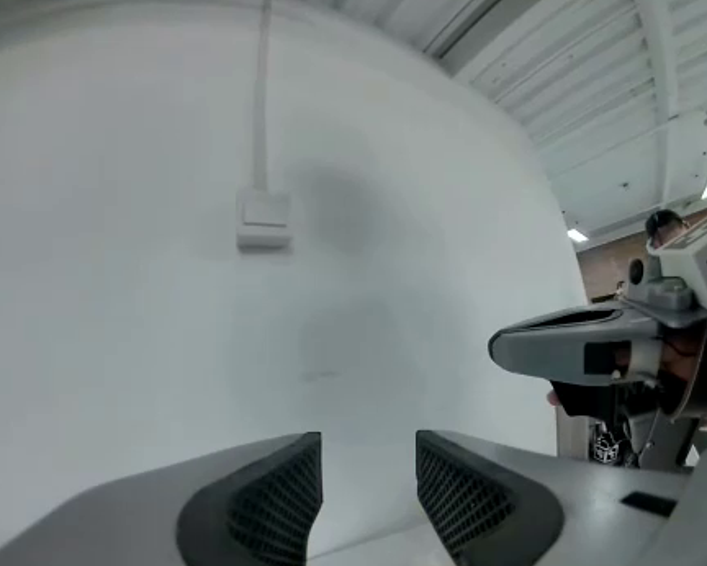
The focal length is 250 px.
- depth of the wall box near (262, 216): 0.363 meters
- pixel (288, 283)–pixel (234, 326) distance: 0.109 meters
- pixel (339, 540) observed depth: 0.288 meters
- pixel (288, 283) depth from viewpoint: 0.397 meters
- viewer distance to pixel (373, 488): 0.349 meters
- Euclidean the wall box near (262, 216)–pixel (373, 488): 0.498 meters
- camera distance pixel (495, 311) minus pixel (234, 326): 0.314 meters
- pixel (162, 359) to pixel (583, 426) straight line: 1.276 meters
